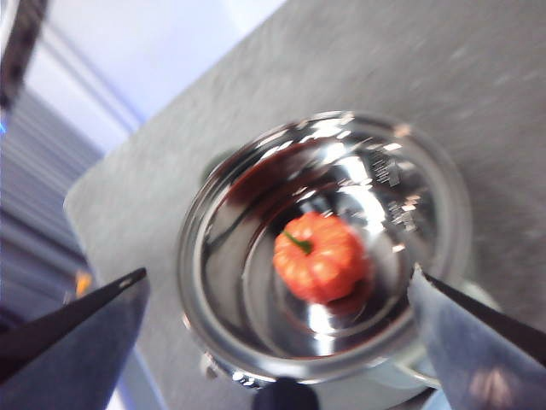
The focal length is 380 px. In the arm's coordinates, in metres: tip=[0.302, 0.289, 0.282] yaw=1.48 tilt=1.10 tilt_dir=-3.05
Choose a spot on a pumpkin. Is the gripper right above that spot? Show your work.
Pumpkin: pixel (320, 257)
Going straight down, the gripper lands at: (353, 386)
Offset right in the picture: about -0.017 m
Offset up in the picture: about 0.103 m
Picture right, in the arm's axes = (cos(yaw), sin(yaw)) = (cos(1.48), sin(1.48)) = (0.091, 0.996)
Picture up, in the arm's axes = (-sin(yaw), cos(yaw)) = (-0.996, 0.091)
Move = offset right * picture right + offset up * picture up = -0.017 * (0.091, 0.996) + 0.103 * (-0.996, 0.091) = (-0.104, -0.008) m
Goal = tip + move = (0.302, 0.289) + (-0.104, -0.008) = (0.198, 0.281) m
Distance to move = sqrt((-0.104)^2 + (-0.008)^2) = 0.104 m
Lined up (within 0.02 m)? 0.104 >= 0.02, so no
